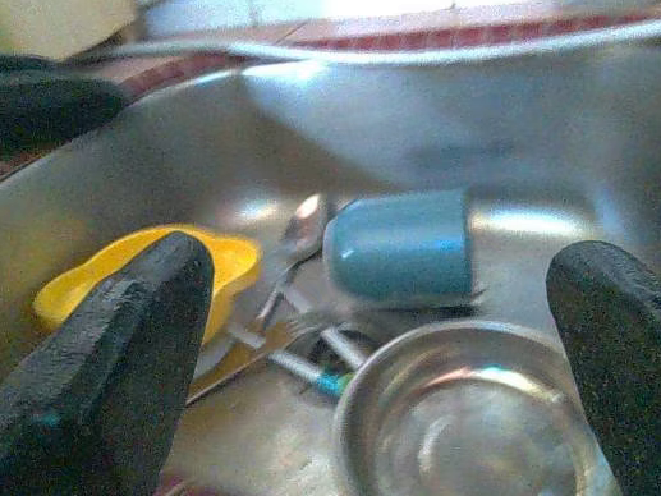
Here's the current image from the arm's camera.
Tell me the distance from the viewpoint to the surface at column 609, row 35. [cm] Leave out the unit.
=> 28.1
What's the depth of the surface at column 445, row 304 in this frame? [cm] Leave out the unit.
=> 32.9
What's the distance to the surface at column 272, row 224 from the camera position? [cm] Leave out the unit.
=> 45.0
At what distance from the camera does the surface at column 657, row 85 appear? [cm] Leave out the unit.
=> 27.7
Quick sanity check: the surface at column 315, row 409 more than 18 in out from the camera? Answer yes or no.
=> no
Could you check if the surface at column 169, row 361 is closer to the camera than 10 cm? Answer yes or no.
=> yes
